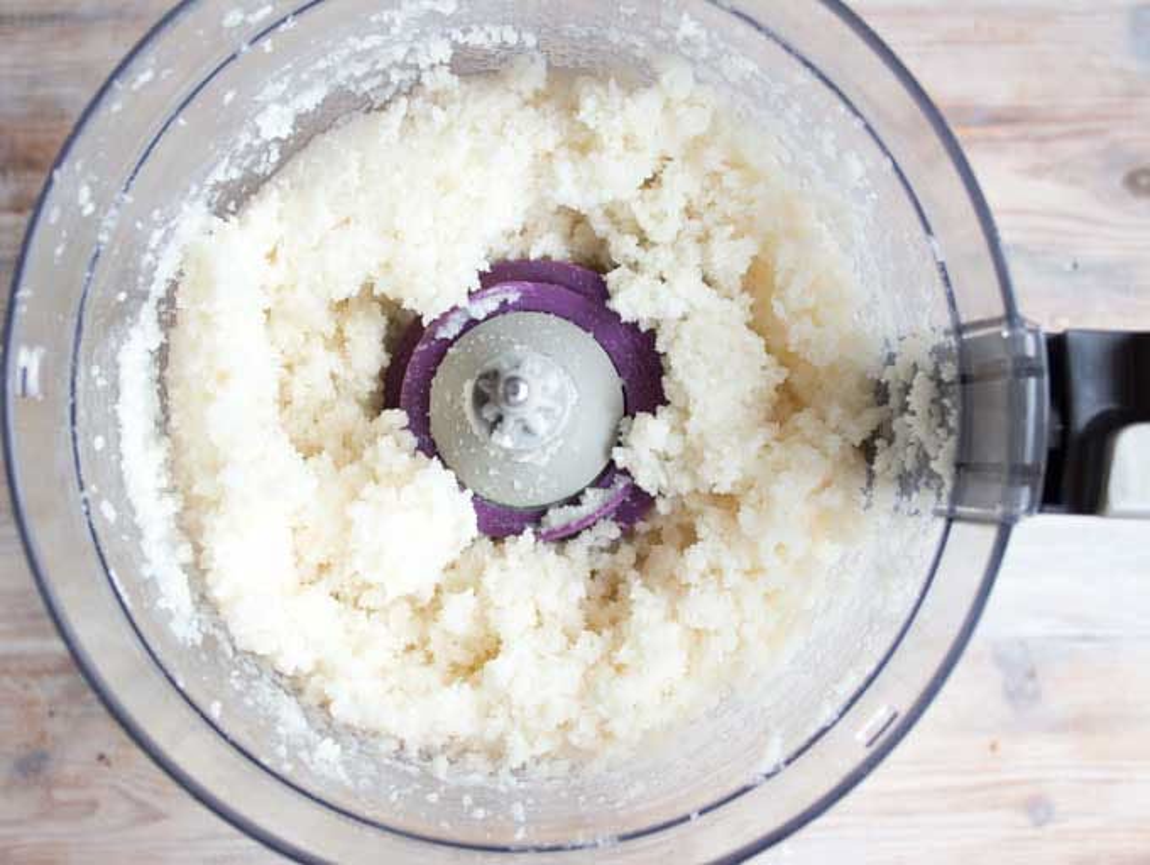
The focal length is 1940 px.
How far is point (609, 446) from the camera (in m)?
0.417
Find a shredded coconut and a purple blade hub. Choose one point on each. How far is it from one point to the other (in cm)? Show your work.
Shredded coconut: pixel (405, 523), depth ≈ 39.7 cm
Purple blade hub: pixel (574, 308), depth ≈ 42.1 cm
Offset across the image ≈ 5.7 cm
Depth offset = 42.1 - 39.7 = 2.4 cm
Distance = √(offset across the image² + depth offset²) = √(5.7² + 2.4²) = 6.2 cm
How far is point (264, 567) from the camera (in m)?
0.397
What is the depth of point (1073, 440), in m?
0.343
